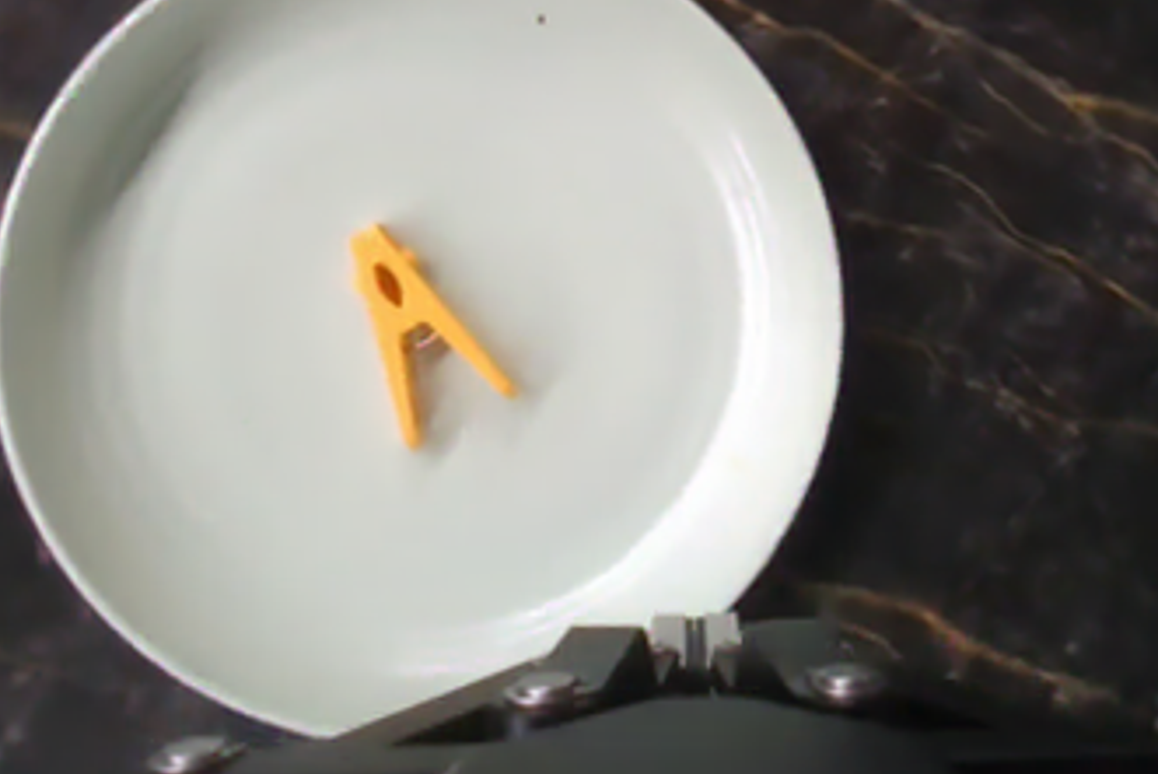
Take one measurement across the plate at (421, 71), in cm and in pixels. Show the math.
Real span ≈ 19.6 cm
Edge pixels: (1, 428), (811, 168)
Span in pixels = √((811 − 1)² + (428 − 168)²) = 851 px
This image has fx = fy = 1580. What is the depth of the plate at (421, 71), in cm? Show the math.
Depth = focal length × real span / span in pixels = 1580 × 19.6 / 851 = 36.4 cm
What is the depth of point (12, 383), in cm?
36.1
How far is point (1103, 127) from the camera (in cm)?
42.1
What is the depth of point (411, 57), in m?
0.395
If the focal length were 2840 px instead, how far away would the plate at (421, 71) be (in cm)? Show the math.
Depth = focal length × real span / span in pixels = 2840 × 19.6 / 851 = 65.4 cm
